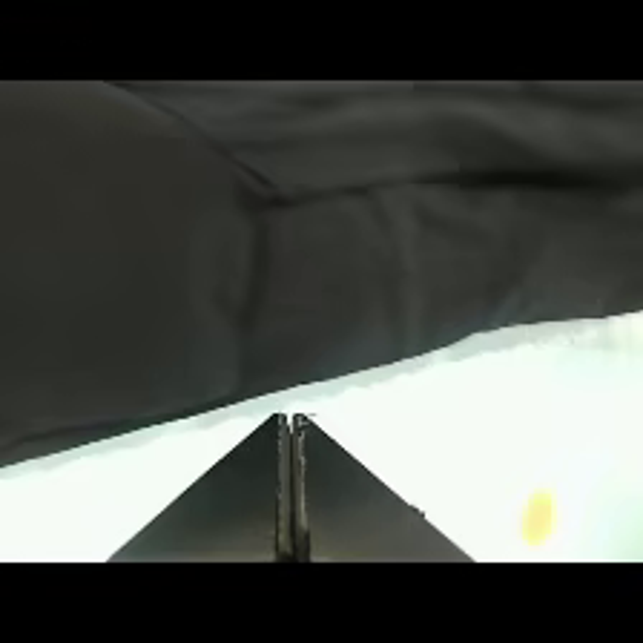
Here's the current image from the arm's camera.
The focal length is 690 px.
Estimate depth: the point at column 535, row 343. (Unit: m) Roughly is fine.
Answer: 0.43 m
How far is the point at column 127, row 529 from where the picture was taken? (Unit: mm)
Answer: 287 mm
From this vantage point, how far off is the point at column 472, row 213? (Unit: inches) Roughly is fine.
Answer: 16 in
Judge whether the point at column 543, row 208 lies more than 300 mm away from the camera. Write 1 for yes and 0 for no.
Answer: 1
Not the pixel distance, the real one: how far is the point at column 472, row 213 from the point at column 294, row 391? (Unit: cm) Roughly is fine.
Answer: 15 cm
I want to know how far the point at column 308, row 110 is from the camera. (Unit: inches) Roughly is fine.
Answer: 13 in
